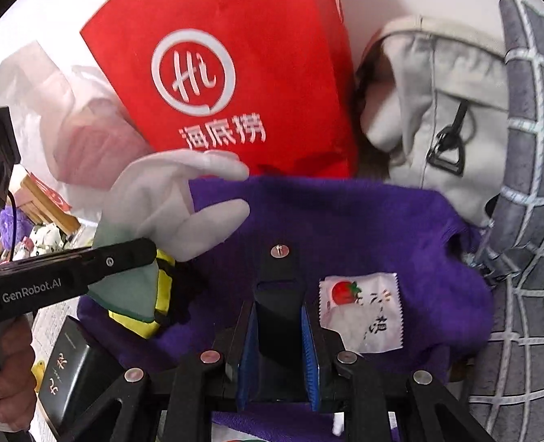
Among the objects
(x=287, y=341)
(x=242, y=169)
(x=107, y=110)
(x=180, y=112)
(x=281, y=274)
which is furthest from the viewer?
(x=107, y=110)

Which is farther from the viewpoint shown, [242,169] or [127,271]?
[242,169]

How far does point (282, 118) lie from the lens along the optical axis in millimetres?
195

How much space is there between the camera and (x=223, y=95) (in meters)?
0.190

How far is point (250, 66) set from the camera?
164 mm

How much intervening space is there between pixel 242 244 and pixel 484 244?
214 mm

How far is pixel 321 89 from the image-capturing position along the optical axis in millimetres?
166

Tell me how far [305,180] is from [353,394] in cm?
19.5

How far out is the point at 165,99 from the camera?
0.679 feet

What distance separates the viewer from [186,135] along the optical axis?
24.0 centimetres

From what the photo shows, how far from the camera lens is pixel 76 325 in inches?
6.72

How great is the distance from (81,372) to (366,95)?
358 millimetres

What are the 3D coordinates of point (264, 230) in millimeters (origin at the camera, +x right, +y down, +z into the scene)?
(-7, 9, 247)

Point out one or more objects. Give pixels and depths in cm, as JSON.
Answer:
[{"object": "folded purple fleece towel", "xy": [355, 221], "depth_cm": 21.2}, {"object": "pale grey canvas backpack", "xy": [436, 104], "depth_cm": 14.8}]

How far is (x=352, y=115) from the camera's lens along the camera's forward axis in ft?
0.689

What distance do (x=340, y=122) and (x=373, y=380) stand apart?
0.596 feet

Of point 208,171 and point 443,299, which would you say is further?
point 208,171

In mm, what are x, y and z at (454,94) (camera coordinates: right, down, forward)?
(131, -97, 130)
